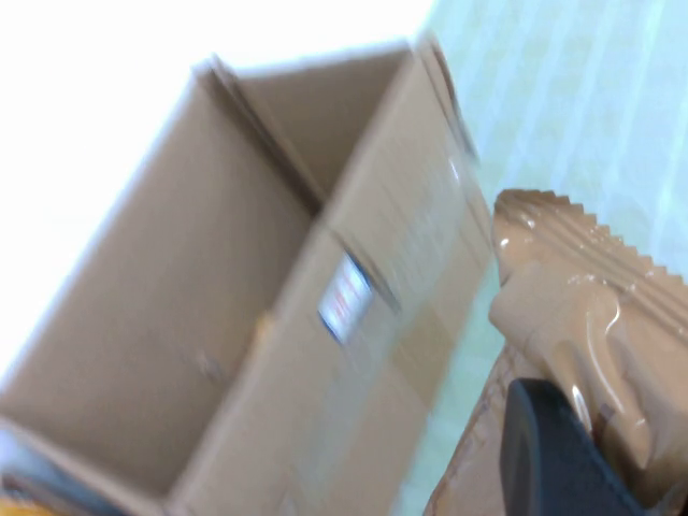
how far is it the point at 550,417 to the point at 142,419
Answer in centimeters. It comes to 41.5 centimeters.
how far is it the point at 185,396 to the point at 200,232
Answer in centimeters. It comes to 12.4 centimeters.
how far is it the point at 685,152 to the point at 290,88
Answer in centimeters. It comes to 30.7 centimeters.
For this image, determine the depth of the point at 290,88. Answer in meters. The camera is 0.458 meters from the point at 290,88.
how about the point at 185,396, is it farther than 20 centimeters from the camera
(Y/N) Y.
